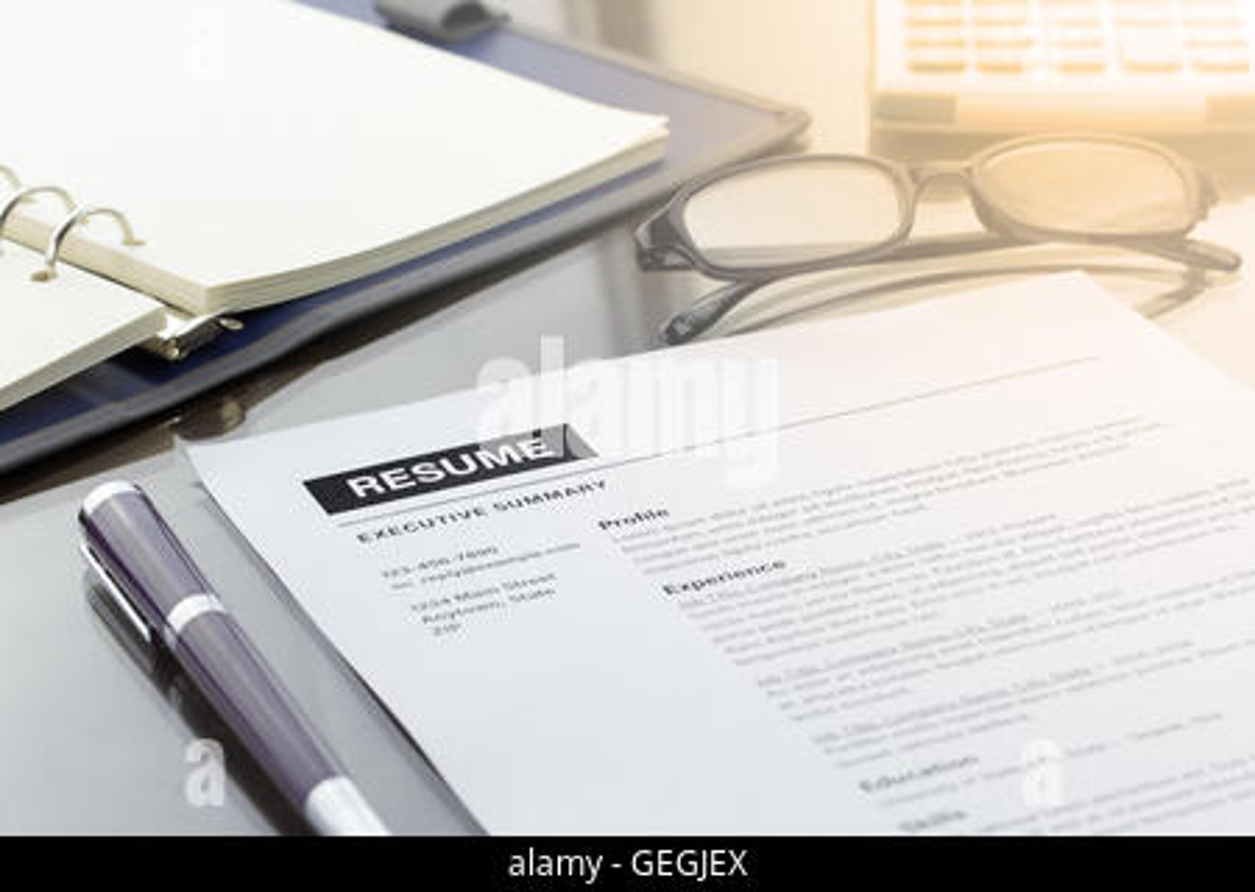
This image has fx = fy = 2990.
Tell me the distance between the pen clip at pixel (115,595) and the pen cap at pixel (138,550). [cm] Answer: Approximately 1.8 cm
